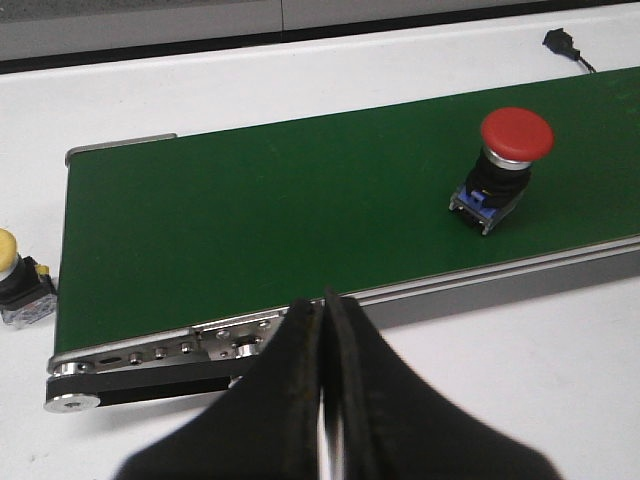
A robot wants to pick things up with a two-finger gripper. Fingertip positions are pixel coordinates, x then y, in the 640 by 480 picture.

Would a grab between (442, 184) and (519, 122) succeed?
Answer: Yes

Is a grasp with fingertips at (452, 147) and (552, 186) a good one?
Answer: Yes

